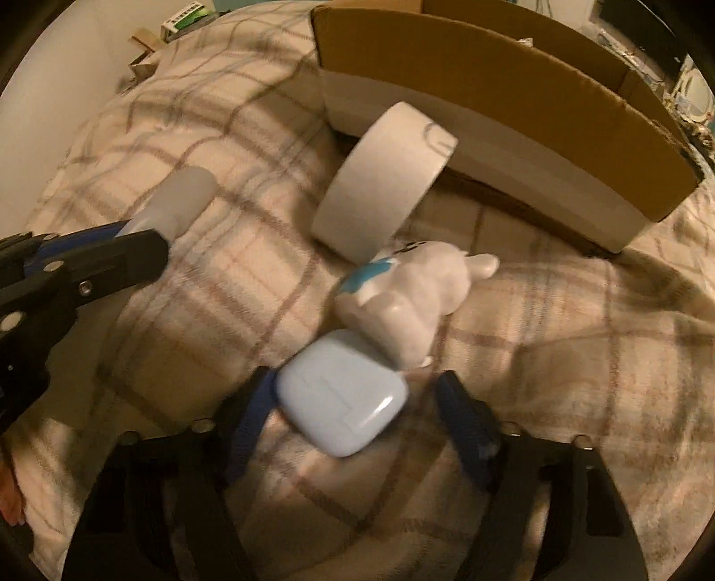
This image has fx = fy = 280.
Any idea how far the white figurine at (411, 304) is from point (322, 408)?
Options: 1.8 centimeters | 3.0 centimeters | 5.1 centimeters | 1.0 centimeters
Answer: 5.1 centimeters
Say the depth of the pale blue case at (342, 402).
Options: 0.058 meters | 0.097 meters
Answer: 0.097 meters
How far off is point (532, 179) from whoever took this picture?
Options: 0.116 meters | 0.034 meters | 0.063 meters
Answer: 0.116 meters
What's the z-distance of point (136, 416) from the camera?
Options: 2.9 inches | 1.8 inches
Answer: 2.9 inches
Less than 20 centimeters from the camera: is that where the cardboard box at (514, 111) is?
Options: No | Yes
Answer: Yes
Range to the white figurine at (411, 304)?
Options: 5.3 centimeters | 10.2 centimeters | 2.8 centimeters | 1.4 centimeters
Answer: 10.2 centimeters
